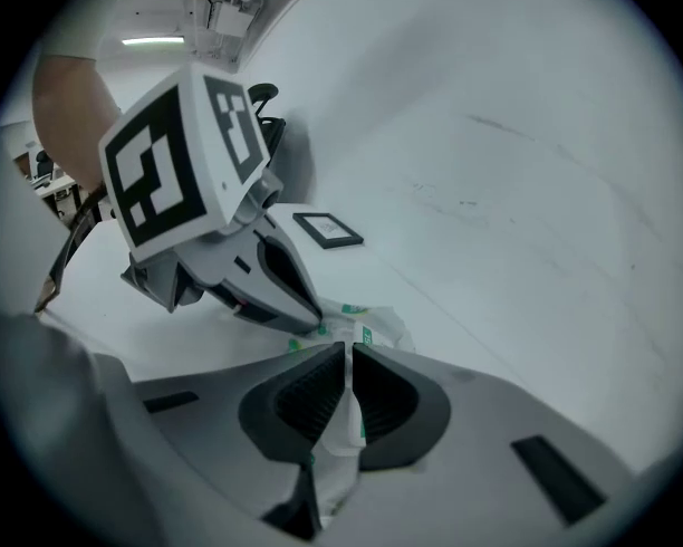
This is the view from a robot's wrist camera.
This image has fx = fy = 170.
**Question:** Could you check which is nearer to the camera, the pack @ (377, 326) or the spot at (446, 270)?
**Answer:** The pack @ (377, 326)

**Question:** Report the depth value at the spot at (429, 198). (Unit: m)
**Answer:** Approx. 0.255 meters

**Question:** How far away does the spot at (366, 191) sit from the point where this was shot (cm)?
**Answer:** Approx. 35.4 centimeters

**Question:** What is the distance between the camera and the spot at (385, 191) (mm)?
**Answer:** Approx. 318 millimeters

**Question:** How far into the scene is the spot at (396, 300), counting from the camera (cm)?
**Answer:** Approx. 27.4 centimeters

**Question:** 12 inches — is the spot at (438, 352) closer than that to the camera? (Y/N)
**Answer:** Y

